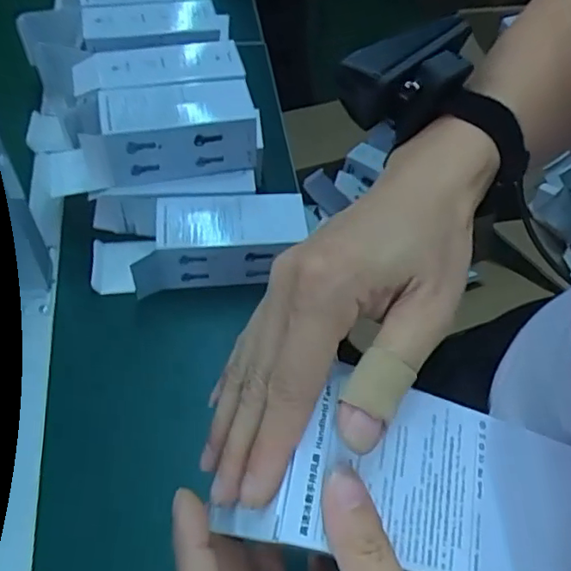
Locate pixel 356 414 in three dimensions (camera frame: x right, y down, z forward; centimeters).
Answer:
(2.5, 4.6, 20.7)

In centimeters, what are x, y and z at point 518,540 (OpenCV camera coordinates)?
(9.9, 10.8, 24.7)

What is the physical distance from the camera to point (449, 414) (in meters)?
0.26

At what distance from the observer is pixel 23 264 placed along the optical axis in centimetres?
61.0

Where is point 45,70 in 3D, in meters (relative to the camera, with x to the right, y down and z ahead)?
(-0.274, -0.246, 0.663)

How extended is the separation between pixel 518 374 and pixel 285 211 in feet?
1.17

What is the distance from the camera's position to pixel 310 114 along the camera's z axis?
52.55 inches

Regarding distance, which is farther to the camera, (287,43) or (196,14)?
(287,43)

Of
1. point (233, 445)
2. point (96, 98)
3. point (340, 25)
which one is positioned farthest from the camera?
point (340, 25)

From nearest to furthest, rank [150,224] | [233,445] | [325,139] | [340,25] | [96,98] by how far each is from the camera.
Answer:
1. [233,445]
2. [96,98]
3. [150,224]
4. [325,139]
5. [340,25]

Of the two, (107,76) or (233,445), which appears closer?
(233,445)

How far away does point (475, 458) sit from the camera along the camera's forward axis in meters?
0.25

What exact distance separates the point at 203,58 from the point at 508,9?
57.85 inches

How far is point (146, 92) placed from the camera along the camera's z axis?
0.61 metres

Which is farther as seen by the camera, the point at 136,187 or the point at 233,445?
the point at 136,187

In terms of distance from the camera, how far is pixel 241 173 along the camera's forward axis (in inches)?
25.61

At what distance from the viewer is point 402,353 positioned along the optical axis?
0.695 ft

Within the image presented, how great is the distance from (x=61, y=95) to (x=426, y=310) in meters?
0.61

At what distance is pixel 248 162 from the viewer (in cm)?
64.6

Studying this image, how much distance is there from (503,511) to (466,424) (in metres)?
0.04

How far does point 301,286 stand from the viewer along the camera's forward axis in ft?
0.70

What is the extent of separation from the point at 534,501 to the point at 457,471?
0.133ft

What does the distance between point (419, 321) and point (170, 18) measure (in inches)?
23.34
